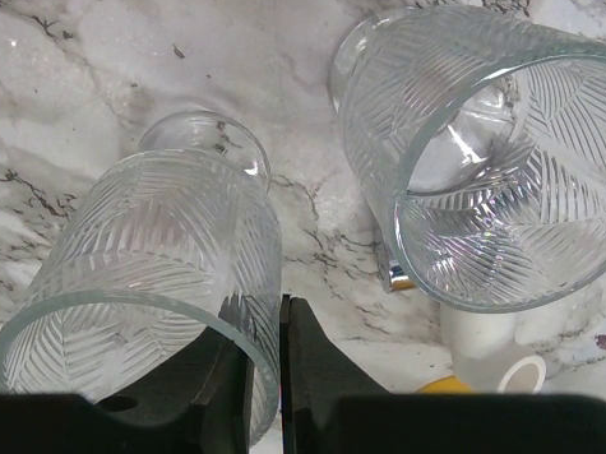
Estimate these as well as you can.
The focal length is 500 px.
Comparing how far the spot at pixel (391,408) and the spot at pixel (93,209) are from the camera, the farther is the spot at pixel (93,209).
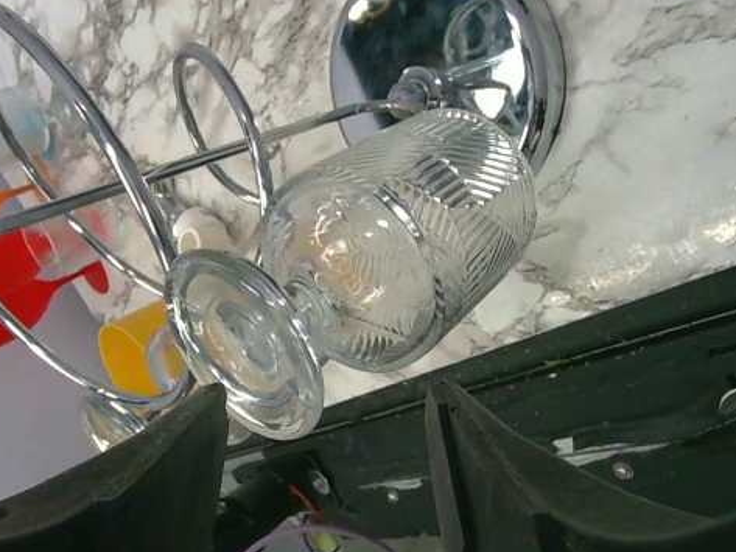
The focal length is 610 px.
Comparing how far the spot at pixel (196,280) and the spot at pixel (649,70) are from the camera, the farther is the spot at pixel (649,70).
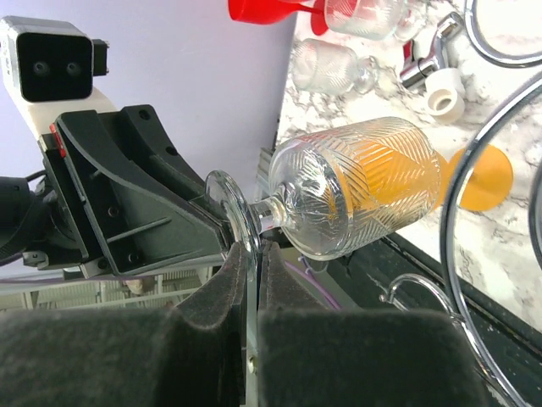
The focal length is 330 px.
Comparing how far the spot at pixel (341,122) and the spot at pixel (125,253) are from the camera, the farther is the spot at pixel (341,122).
